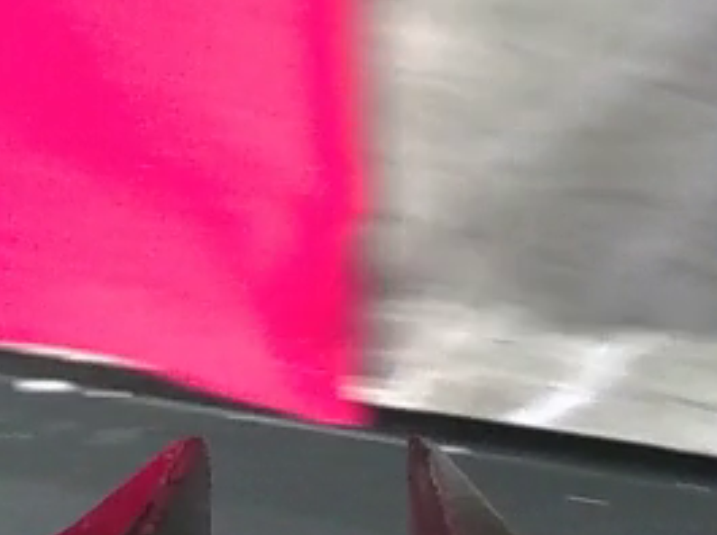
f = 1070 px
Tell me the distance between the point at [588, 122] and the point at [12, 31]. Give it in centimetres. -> 8.0 cm.
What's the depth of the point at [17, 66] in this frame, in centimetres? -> 15.4 cm.
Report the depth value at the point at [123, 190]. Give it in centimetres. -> 16.6 cm.
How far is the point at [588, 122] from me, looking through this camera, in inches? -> 5.5 in.
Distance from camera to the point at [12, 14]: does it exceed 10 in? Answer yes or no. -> No.
